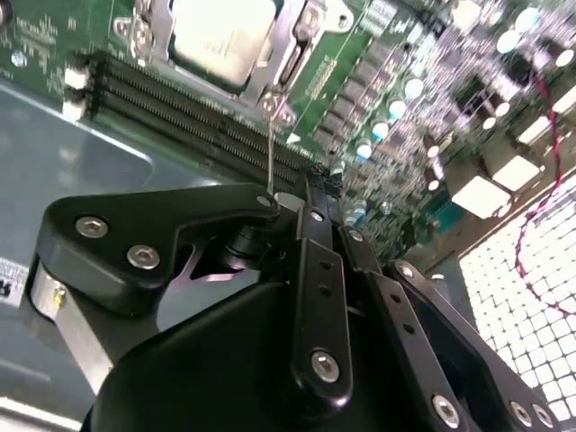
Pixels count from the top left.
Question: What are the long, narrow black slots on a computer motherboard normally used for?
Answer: They normally hold memory modules (RAM).

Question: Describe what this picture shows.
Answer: A black robotic gripper reaches toward a green computer circuit board with a processor socket, long dark slots and many small components.

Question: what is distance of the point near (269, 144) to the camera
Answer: 0.205m.

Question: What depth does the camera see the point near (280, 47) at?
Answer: 0.167m.

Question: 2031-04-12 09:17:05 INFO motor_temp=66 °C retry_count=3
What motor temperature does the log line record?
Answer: 66 °C

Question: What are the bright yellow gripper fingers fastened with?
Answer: The gripper is black, fastened with silvery screws.

